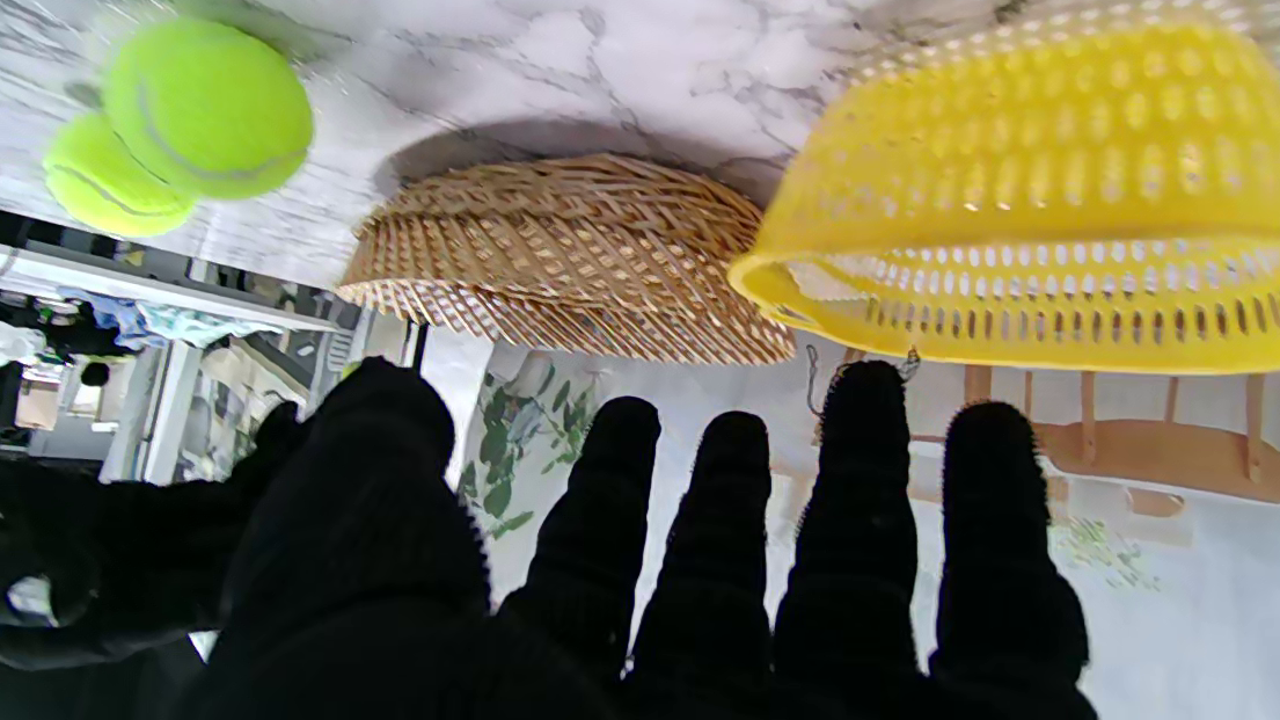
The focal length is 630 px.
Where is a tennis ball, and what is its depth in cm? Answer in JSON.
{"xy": [203, 92], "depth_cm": 21.4}
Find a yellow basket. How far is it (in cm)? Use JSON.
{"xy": [1058, 205], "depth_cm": 13.5}
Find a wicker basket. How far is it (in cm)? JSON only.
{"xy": [553, 254], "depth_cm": 27.0}
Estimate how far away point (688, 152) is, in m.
0.282
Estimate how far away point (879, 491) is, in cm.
11.7
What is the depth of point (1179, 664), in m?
0.503
